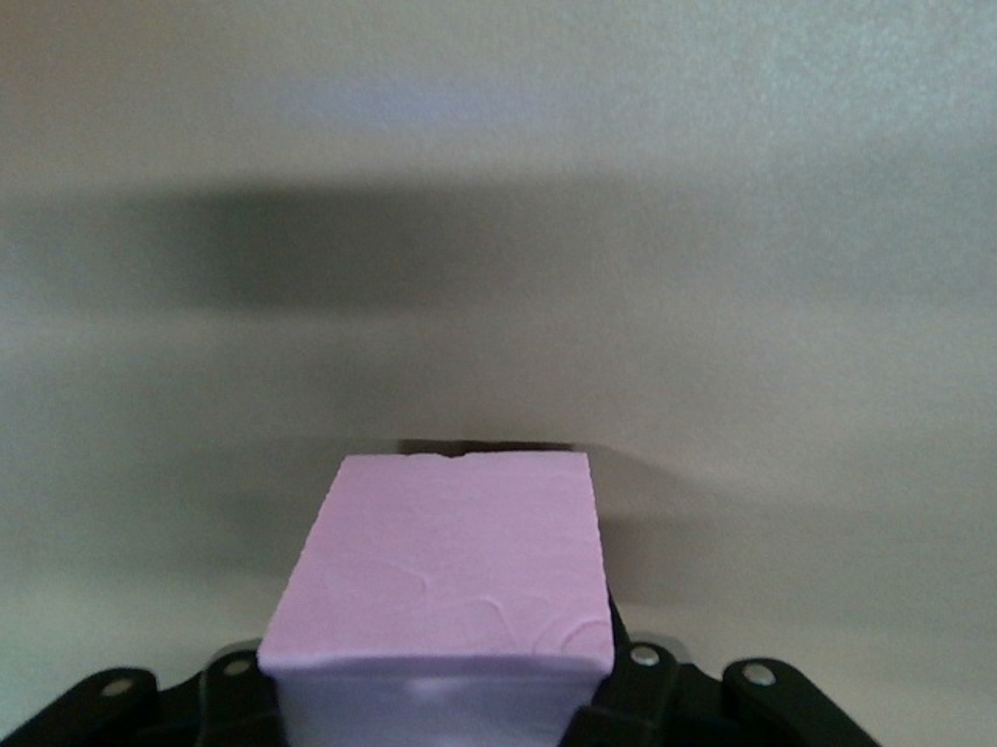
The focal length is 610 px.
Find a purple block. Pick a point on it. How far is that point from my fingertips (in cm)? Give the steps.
Where the fingertips would meet: at (462, 595), depth ≈ 16.4 cm
Purple block: at (441, 618), depth ≈ 10.8 cm
Forward = object depth − fingertip depth = 10.8 − 16.4 = -5.6 cm
Right of the fingertips ≈ 0.0 cm
Down from the fingertips ≈ -1.6 cm
Distance = √(forward² + right² + down²) = √((-5.6)² + 0.0² + (-1.6)²) = 5.8 cm
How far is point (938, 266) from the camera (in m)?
0.128
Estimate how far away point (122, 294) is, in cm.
16.3
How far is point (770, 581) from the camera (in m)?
0.164
